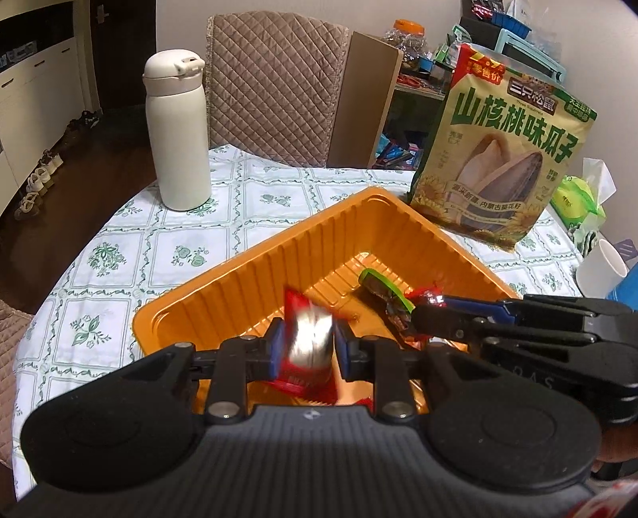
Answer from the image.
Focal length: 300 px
Input: Which of the two, the surface at (x=65, y=176) or the tabletop located at (x=119, y=255), is further from the camera? Reply in plain English.
Output: The surface at (x=65, y=176) is deeper.
Input: closer one? the orange tray located at (x=223, y=279) / the surface at (x=440, y=136)
Reply in plain English.
Output: The orange tray located at (x=223, y=279) is closest.
Input: how far away is the surface at (x=144, y=336) from the camera in this shot
Report lengths in cm. Reply in plain English.
Output: Maybe 16.8 centimeters.
Input: Depth check: is the surface at (x=470, y=452) in front of the surface at (x=111, y=265) from the camera's point of view? True or false?
Output: True.
Input: Looking at this photo, what's the depth of the surface at (x=194, y=445) (cm)? Reply in plain English.
Output: The surface at (x=194, y=445) sits about 4.7 centimeters away.
Input: What's the camera's distance to the surface at (x=361, y=195) (cm)? Reply in plain English.
Output: Its depth is about 29.7 centimeters.
Input: How far off is the surface at (x=361, y=195) from the surface at (x=65, y=176) (cm)? Reply in plain English.
Output: ~216.7 centimeters
